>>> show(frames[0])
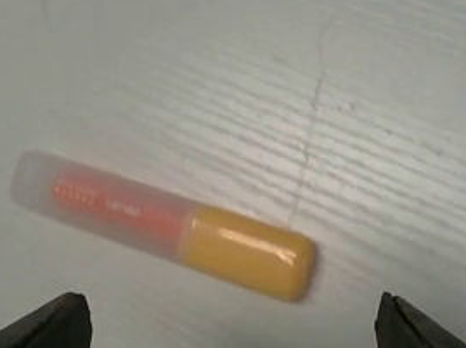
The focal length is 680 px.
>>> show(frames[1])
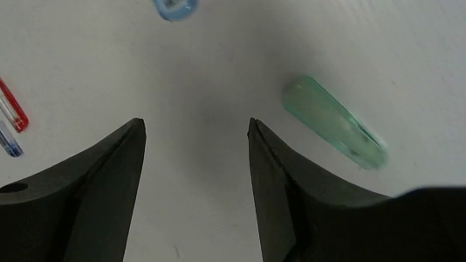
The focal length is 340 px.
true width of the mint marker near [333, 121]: 2.6 centimeters
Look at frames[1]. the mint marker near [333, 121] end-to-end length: 9.0 centimeters
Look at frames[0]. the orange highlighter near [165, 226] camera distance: 24.5 centimeters
